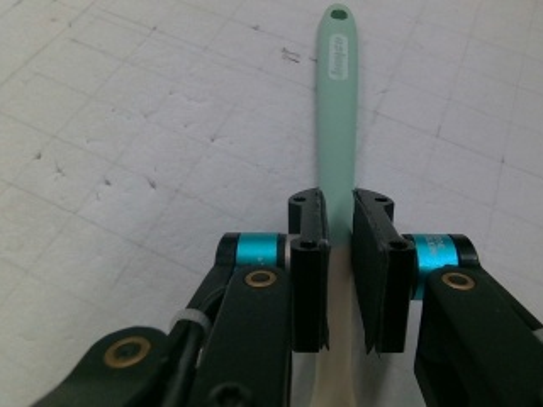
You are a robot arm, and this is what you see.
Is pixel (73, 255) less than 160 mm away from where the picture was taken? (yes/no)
Yes.

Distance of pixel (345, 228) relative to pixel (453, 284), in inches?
1.4 in.

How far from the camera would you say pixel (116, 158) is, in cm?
12.6 cm.

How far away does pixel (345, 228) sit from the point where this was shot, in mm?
96 mm.

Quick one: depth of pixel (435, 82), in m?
0.140 m.

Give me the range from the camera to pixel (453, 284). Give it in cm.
6.3 cm.

